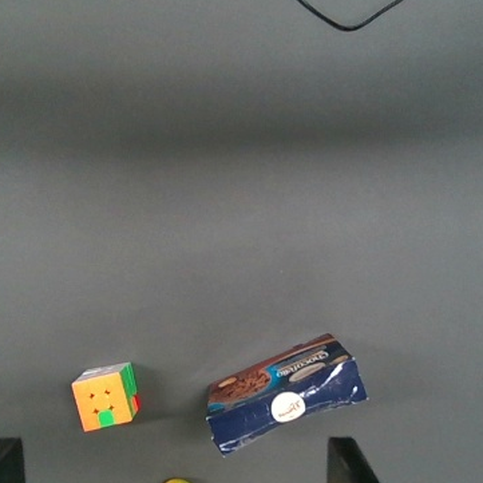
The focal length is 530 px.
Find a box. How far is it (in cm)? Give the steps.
Position in the image: (313, 376)
Edge pixels: (207, 421), (355, 363)
Span in pixels = √((355 − 207)² + (421 − 363)²) = 159 px
Physical span ≈ 15.4 cm
Distance = focal length × physical span ÷ span in pixels = 530 × 15.4 ÷ 159 = 51.3 cm
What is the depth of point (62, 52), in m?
0.614
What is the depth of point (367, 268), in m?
0.618
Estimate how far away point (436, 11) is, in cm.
60.1
